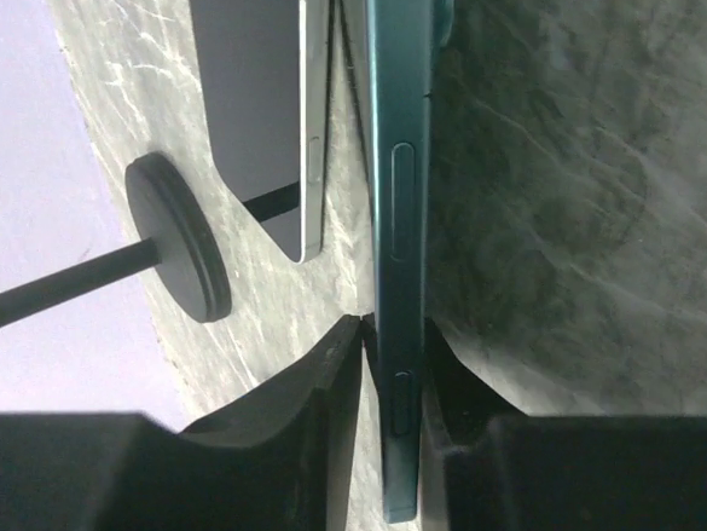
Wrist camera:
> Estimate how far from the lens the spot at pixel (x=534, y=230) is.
0.105 metres or so.
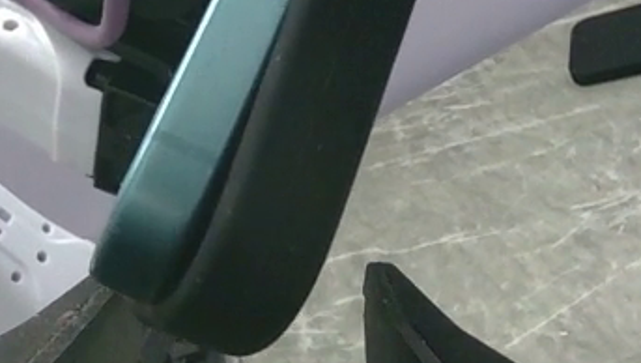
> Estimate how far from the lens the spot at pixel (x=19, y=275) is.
0.412 metres or so.
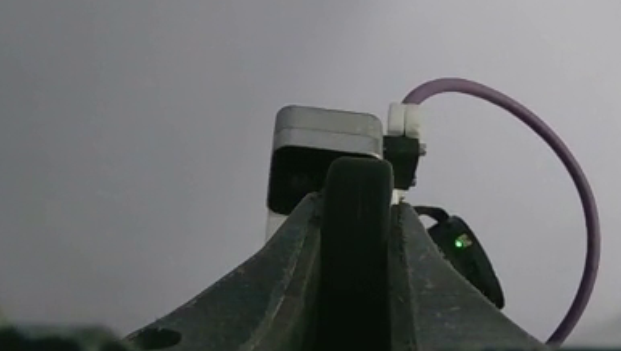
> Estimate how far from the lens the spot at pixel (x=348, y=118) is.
0.267 metres or so.
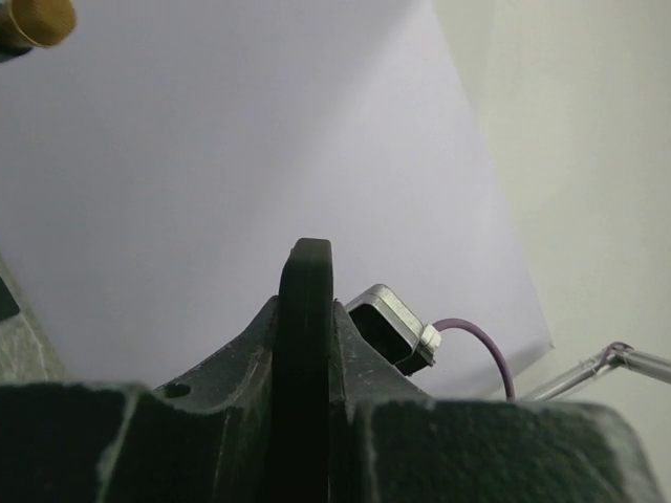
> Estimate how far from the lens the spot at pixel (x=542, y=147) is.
1.021 metres or so.
